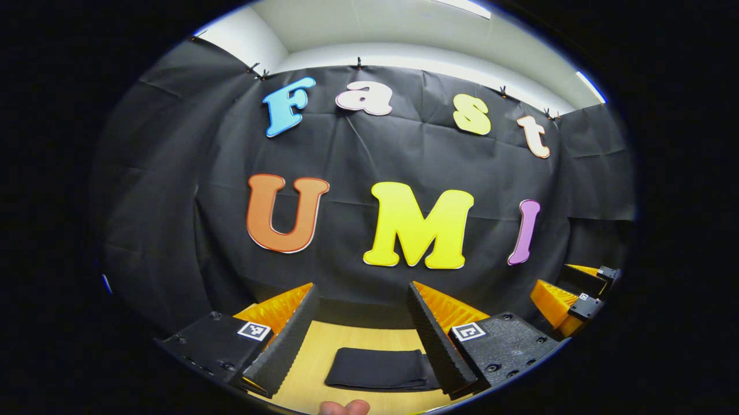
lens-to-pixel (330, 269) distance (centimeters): 42.9
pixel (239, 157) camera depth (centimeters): 45.1
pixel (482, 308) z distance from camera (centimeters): 44.4
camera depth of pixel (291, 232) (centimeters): 43.2
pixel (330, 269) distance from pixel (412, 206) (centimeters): 26.7
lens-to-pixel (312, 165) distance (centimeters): 44.7
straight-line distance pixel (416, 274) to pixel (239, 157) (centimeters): 64.5
